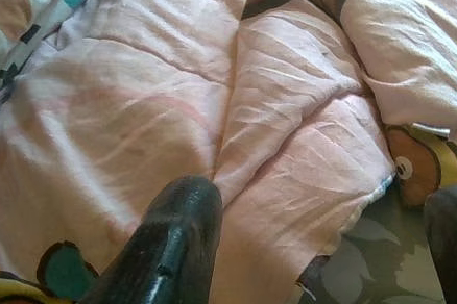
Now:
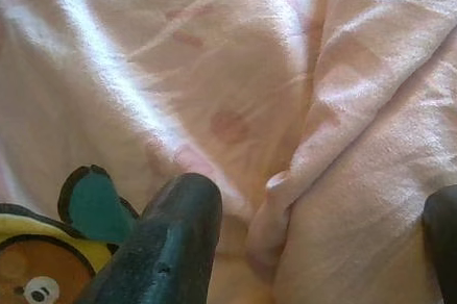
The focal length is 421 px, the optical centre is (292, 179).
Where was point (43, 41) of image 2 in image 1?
[34, 157]
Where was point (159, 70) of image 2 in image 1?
[115, 172]
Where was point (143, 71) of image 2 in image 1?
[104, 173]
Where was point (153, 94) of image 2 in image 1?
[111, 188]
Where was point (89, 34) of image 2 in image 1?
[67, 151]
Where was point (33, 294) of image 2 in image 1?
out of view
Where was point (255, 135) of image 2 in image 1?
hidden
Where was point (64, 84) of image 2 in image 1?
[48, 185]
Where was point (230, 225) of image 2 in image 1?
hidden
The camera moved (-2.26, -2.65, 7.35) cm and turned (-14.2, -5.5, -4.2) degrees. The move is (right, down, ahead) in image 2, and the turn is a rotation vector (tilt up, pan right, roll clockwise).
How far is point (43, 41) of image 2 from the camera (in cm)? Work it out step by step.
In image 1: (34, 157)
Lens distortion: small
Without the rotation = (34, 157) rotated by (14.2, 5.5, 4.2) degrees = (82, 35)
Disparity in x = 82 − 43 = 39 px
Pixels from centre = 82 − 292 = -210 px
Depth = (focal length × move right − pixels from centre × move ahead) / disparity = (421 × (-2.26) − (-210) × 7.35) / 39 = (-951.46 − (-1543.5)) / 39 = 592.04 / 39 = 15.2 cm
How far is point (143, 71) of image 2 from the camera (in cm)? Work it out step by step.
In image 1: (104, 173)
Lens distortion: small
Without the rotation = (104, 173) rotated by (14.2, 5.5, 4.2) degrees = (149, 56)
Disparity in y = 56 − 71 = -15 px
Pixels from centre = 56 − 179 = -123 px
Depth = (focal length × move down − pixels from centre × move ahead) / disparity = (421 × (-2.65) − (-123) × 7.35) / (-15) = (-1115.65 − (-904.05)) / (-15) = -211.6 / (-15) = 14.1 cm
